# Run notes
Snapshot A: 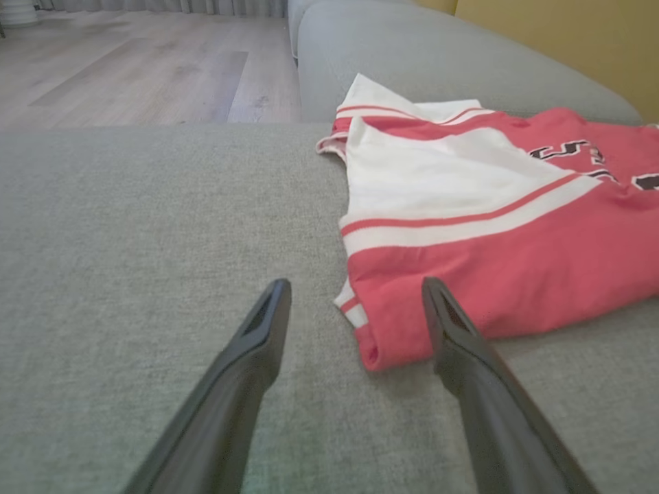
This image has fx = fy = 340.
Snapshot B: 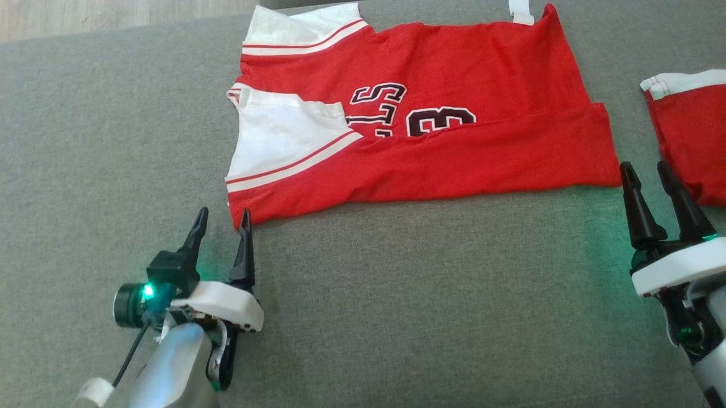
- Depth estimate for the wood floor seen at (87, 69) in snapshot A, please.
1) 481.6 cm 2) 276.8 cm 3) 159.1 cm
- 3)
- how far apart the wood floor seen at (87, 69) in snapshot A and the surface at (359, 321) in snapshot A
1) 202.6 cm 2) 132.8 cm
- 1)
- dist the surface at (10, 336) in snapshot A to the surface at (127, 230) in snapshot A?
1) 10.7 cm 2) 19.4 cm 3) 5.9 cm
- 3)
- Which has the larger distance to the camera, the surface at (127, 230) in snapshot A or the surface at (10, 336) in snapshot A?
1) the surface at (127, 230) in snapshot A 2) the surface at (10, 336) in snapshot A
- 1)
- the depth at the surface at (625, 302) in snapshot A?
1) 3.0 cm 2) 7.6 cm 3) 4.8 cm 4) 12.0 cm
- 4)
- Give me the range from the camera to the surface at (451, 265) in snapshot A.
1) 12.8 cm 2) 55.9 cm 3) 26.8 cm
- 1)
